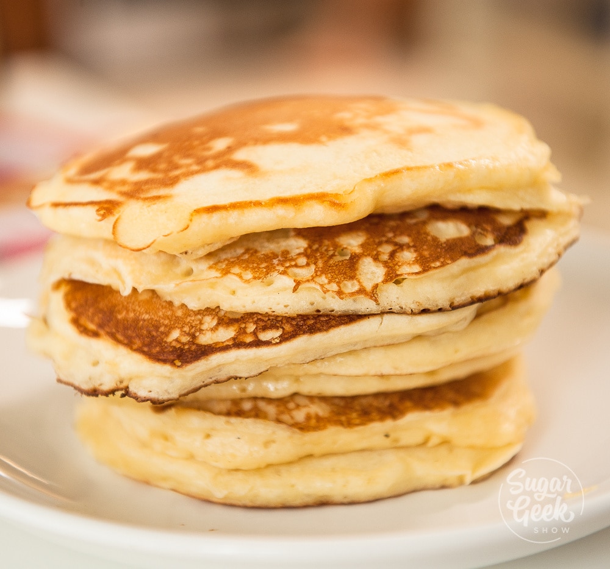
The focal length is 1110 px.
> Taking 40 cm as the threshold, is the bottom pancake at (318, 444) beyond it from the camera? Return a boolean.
False
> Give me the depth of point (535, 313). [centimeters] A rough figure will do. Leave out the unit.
25
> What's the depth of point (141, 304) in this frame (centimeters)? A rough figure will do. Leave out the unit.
23
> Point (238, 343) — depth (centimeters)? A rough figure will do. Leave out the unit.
22
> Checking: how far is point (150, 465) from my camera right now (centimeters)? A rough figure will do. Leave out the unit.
24
